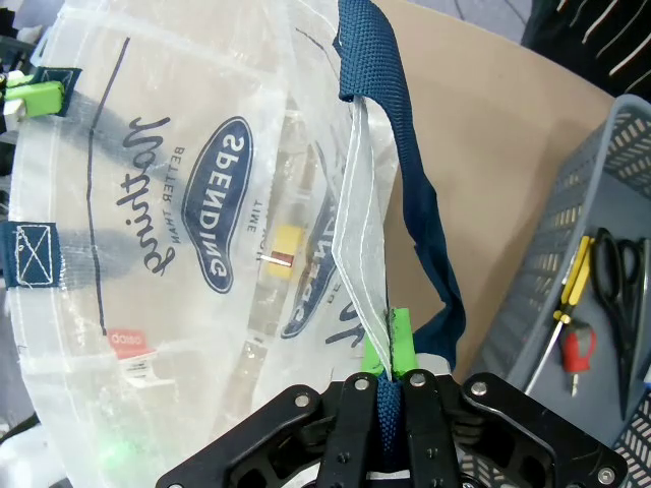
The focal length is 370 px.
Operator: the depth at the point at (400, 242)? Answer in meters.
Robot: Close to 0.341 m.
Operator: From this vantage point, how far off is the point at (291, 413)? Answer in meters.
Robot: 0.095 m from the camera.
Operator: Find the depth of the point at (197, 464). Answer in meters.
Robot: The point at (197, 464) sits about 0.076 m away.
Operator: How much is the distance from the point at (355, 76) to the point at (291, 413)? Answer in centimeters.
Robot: The distance is about 10.4 cm.
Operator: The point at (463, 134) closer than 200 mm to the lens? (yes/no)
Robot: No
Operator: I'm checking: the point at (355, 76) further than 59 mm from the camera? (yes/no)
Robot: Yes
